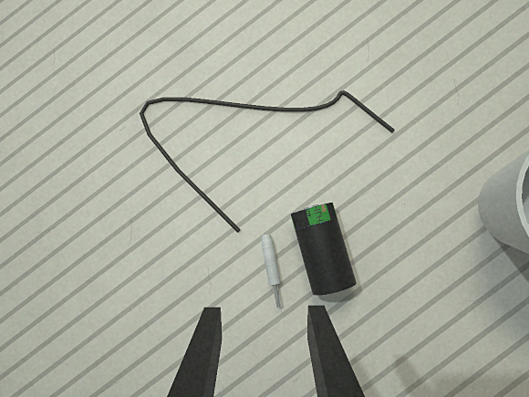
whats the distance gripper tips -> the battery at pixel x=323, y=249
That's about 15.3 cm.
What left-right and up-down translation of the end effector aligns it with pixel x=372, y=20, leaving depth alone?
Needs 9.2 cm right and 11.9 cm up to point at pixel x=372, y=20.
What distance along the pointing axis separates the jaws from the plug at pixel x=271, y=266?
It's 16.1 cm.
Do I correct left or right to get aligned with pixel x=208, y=26?
My answer: left.
Which way is pixel x=295, y=126 from the hand, and how far along each of the hand's axes?
2.8 cm right, 3.4 cm up and 20.9 cm forward in the gripper frame.
left/right distance from the fingertips to the plug at pixel x=271, y=266
Should be 0.6 cm right.
Pixel x=372, y=20: still ahead of the fingertips after they advance 10 cm in the direction they face? (Y/N)
Y
Compute the depth of pixel x=208, y=26 in camera coordinates.
Depth: 32.5 cm.
